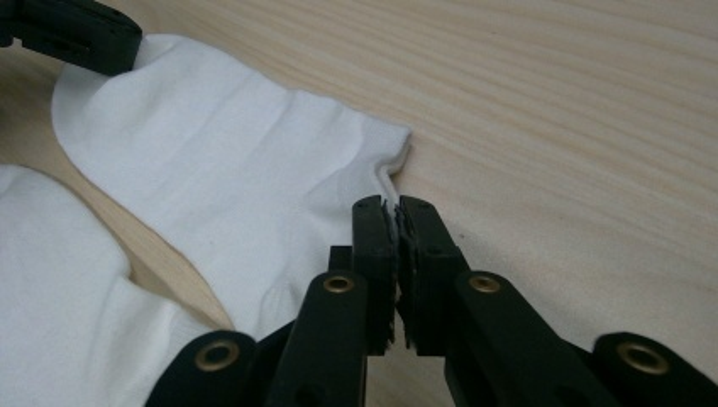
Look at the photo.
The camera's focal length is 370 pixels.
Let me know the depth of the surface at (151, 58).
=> 6.9 inches
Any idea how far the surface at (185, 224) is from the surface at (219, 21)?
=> 4.8 inches
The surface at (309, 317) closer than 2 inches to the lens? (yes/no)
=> No
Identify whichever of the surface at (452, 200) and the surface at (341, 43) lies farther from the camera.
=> The surface at (341, 43)
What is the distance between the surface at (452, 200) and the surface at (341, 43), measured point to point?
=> 3.8 inches
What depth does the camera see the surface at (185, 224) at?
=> 5.1 inches
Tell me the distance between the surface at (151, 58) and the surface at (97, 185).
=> 2.6 inches
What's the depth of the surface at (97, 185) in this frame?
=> 6.1 inches
